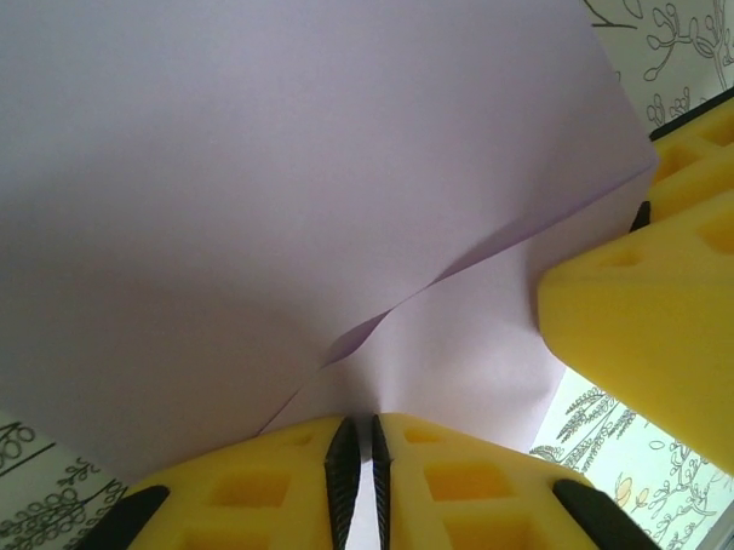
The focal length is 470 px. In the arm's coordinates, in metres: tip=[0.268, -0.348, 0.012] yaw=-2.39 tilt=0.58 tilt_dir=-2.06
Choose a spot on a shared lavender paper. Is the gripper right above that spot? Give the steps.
Shared lavender paper: pixel (263, 150)
Going straight down, the gripper lands at: (359, 432)
Offset right in the picture ≈ -0.017 m
Offset up in the picture ≈ 0.055 m
Picture right, in the arm's axes = (cos(yaw), sin(yaw)) = (cos(-2.39), sin(-2.39)) = (-0.731, -0.683)
Picture up, in the arm's axes = (-sin(yaw), cos(yaw)) = (0.683, -0.731)
Move = offset right × picture right + offset up × picture up = -0.017 × (-0.731, -0.683) + 0.055 × (0.683, -0.731) = (0.050, -0.029) m
New position = tip + move = (0.268, -0.348) + (0.050, -0.029) = (0.318, -0.377) m
Distance to move = √(0.050² + (-0.029)²) = 0.058 m
Lined up (within 0.02 m)? 0.058 ≥ 0.02, so no
